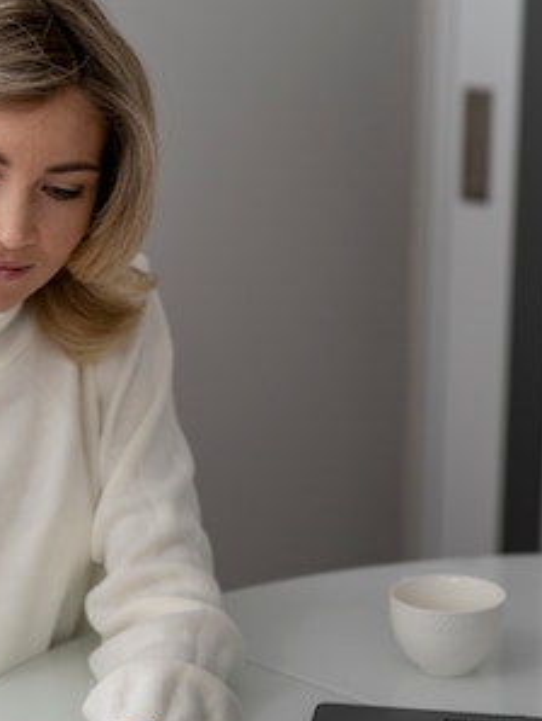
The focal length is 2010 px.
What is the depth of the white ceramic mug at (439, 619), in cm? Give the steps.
Endpoints: (390, 620), (504, 620)
Physical size: about 9.5 cm
Size in the image = 504 - 390 = 114 px
Depth = focal length * physical size / size in the image = 2010 * 9.5 / 114 = 167.5 cm
